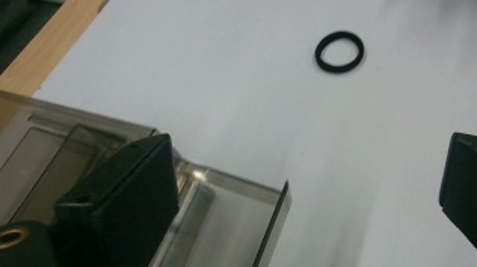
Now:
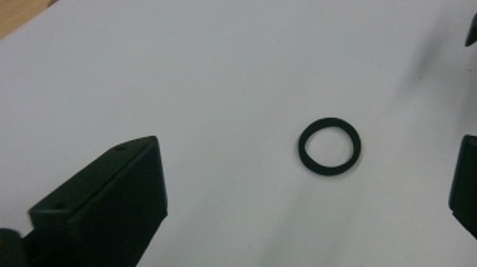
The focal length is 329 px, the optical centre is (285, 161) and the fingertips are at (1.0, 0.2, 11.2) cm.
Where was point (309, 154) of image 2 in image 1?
[325, 60]
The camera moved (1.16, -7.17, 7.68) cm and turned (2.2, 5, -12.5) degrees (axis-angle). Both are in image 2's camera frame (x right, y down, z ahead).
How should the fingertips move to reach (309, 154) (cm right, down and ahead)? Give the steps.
In image 1: (325, 60)
Lens distortion: small
With the camera's turn undone = (325, 60) rotated by (-2.2, -5, 12.5) degrees = (315, 82)
Parallax in y = 82 - 154 = -72 px
Pixels from centre = 82 - 161 = -79 px
Depth = (focal length * move down - pixels from centre * move ahead) / parallax = (329 * (-7.17) - (-79) * 7.68) / (-72) = (-2358.93 - (-606.72)) / (-72) = -1752.21 / (-72) = 24.3 cm
Right of the camera = (x - centre x) * depth / focal length = (309 - 285) * 24.3 / 329 = 1.8 cm
Down from the camera = (y - centre y) * depth / focal length = (154 - 161) * 24.3 / 329 = -0.5 cm
Offset = (right, down, depth) - fingertips = (1.8, -0.5, 24.3) - (1.0, 0.2, 11.2) = (0.8, -0.7, 13.1) cm
If I closed now, would that point be between the fingertips? no
